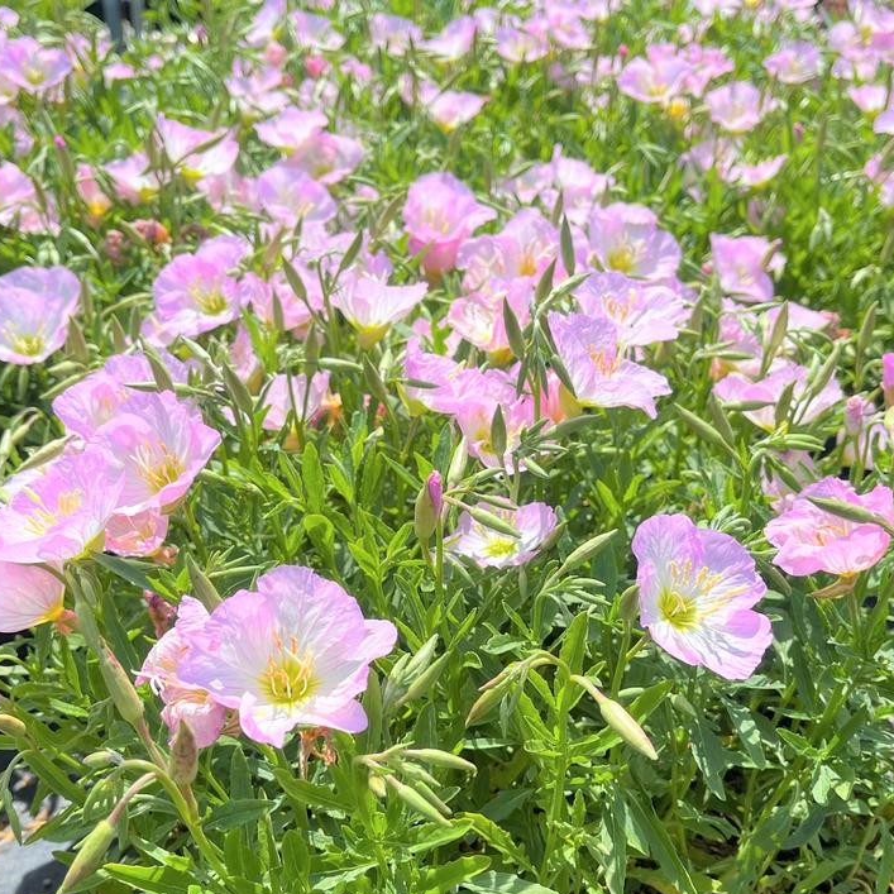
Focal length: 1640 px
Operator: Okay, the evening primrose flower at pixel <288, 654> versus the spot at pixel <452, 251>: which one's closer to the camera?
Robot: the evening primrose flower at pixel <288, 654>
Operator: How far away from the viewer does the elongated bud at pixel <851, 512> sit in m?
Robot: approximately 0.448 m
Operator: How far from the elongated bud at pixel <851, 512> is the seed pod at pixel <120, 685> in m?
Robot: approximately 0.201 m
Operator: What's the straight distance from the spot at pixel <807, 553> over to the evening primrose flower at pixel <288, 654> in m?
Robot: approximately 0.153 m
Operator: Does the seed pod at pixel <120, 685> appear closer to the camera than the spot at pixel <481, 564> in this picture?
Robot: yes
